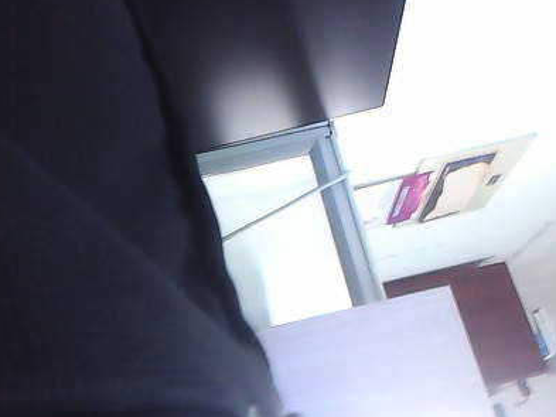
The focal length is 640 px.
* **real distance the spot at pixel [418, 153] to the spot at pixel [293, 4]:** 0.731 m
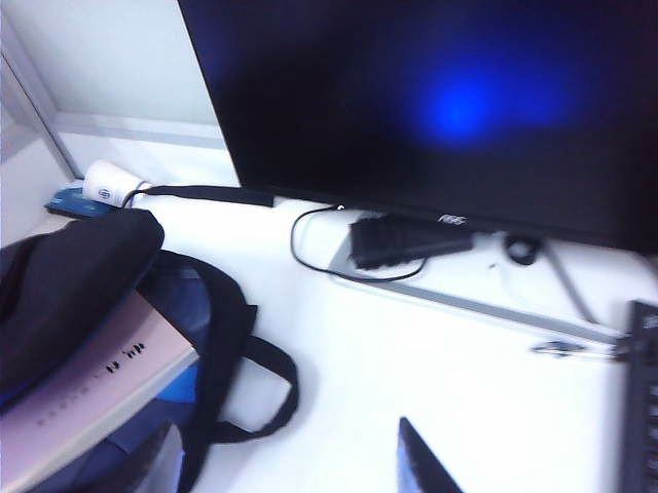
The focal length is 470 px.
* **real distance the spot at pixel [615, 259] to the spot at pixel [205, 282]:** 0.468 m
